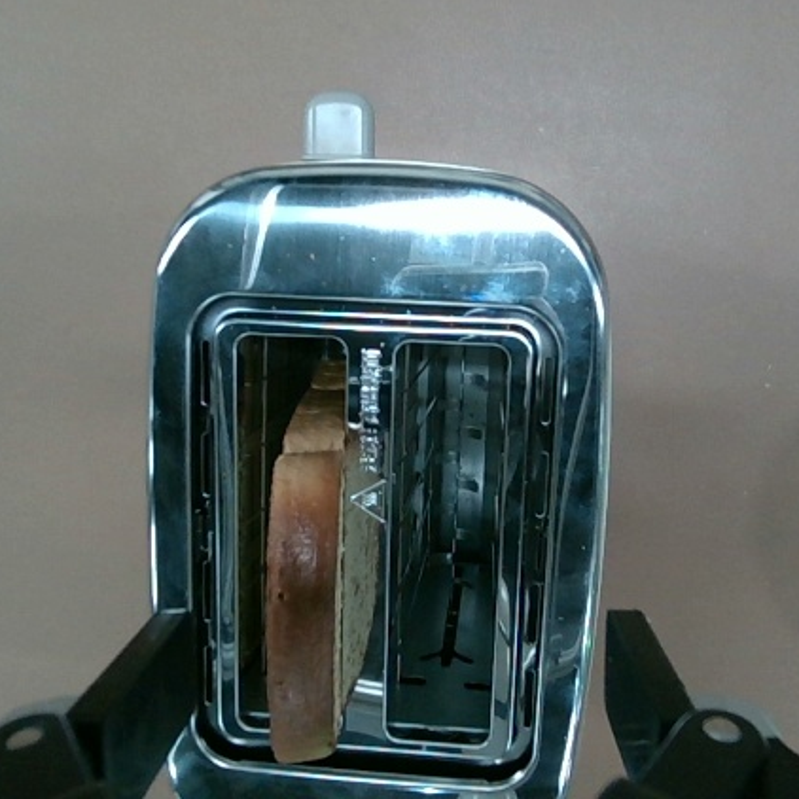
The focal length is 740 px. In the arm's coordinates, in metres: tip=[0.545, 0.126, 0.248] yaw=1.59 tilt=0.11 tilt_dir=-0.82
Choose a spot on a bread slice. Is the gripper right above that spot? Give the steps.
Bread slice: pixel (320, 572)
Going straight down, the gripper lands at: (464, 390)
Error right in the image ≈ -0.028 m
Error up in the image ≈ -0.005 m
Image right, in the arm's axes = (cos(yaw), sin(yaw)) = (cos(1.59), sin(1.59)) = (-0.019, 1.000)
Image up, in the arm's axes = (-sin(yaw), cos(yaw)) = (-1.000, -0.019)
Move = error right × image right + error up × image up = -0.028 × (-0.019, 1.000) + (-0.005) × (-1.000, -0.019) = (0.006, -0.028) m
Goal = tip + move = (0.545, 0.126) + (0.006, -0.028) = (0.551, 0.098) m
Distance to move = √(0.006² + (-0.028)²) = 0.029 m
Lined up (within 0.02 m)? 0.029 ≥ 0.02, so no
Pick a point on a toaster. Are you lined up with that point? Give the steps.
Toaster: pixel (451, 286)
Going straight down, the gripper lands at: (464, 390)
Error right in the image ≈ 0.007 m
Error up in the image ≈ 0.071 m
Image right, in the arm's axes = (cos(yaw), sin(yaw)) = (cos(1.59), sin(1.59)) = (-0.019, 1.000)
Image up, in the arm's axes = (-sin(yaw), cos(yaw)) = (-1.000, -0.019)
Move = error right × image right + error up × image up = 0.007 × (-0.019, 1.000) + 0.071 × (-1.000, -0.019) = (-0.071, 0.006) m
Goal = tip + move = (0.545, 0.126) + (-0.071, 0.006) = (0.474, 0.132) m
Distance to move = √((-0.071)² + 0.006²) = 0.071 m
Lined up (within 0.02 m)? 0.071 ≥ 0.02, so no
